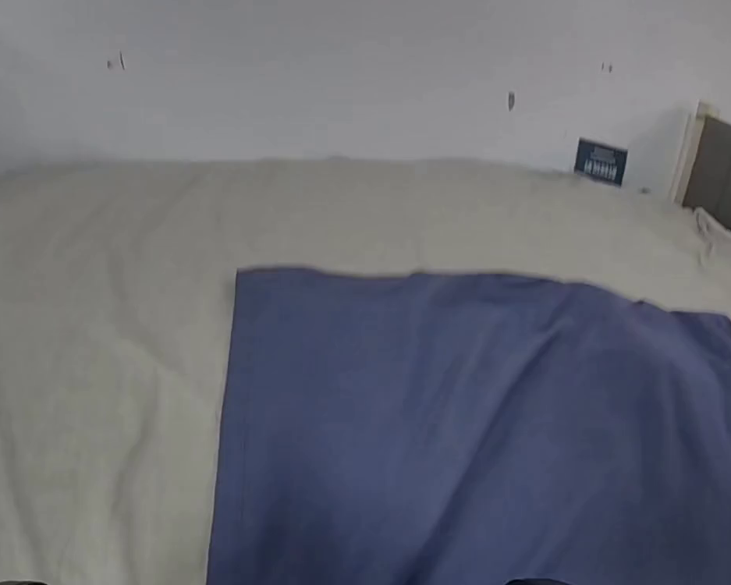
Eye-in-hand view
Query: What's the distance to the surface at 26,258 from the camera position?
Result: 19.9 inches
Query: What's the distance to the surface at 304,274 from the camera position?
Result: 20.0 inches
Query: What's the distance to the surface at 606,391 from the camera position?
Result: 15.6 inches
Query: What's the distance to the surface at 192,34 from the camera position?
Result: 35.8 inches
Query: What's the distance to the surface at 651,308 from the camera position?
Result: 20.5 inches
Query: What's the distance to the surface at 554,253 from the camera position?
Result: 25.6 inches
